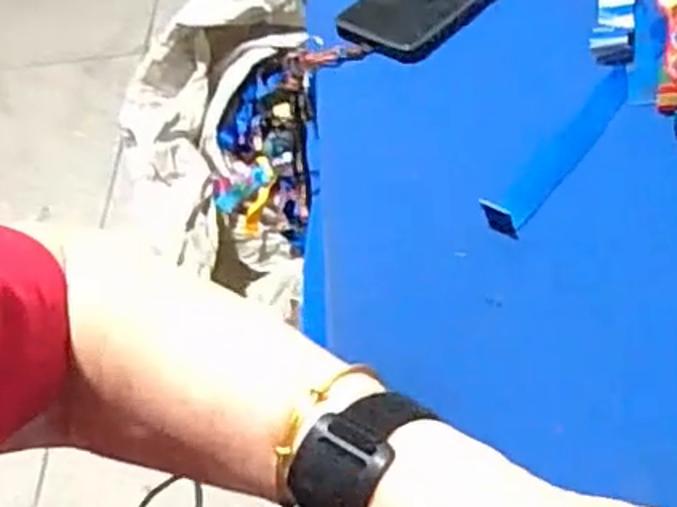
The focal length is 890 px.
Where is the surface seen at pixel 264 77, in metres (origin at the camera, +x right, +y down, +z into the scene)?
(-0.102, -0.252, 1.334)

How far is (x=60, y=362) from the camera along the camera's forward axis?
36.1 cm

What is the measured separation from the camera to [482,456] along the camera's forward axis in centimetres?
32.8

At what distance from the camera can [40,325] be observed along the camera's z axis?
0.355 meters

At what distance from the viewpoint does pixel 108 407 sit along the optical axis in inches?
14.50

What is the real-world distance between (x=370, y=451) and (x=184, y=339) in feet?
0.323

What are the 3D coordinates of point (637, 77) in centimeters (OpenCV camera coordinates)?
(20.1, -11.8, 58.7)

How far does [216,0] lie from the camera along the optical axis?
4.404ft

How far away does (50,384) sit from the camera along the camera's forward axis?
0.358 m

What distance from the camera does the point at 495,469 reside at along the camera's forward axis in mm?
326

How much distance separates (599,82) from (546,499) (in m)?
0.361

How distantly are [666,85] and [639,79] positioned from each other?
1.16 inches

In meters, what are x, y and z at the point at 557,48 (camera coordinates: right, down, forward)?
(0.154, -0.143, 0.620)

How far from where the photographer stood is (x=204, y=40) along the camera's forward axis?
135.9 centimetres

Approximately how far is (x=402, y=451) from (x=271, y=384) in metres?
0.062

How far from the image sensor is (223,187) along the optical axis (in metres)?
1.284
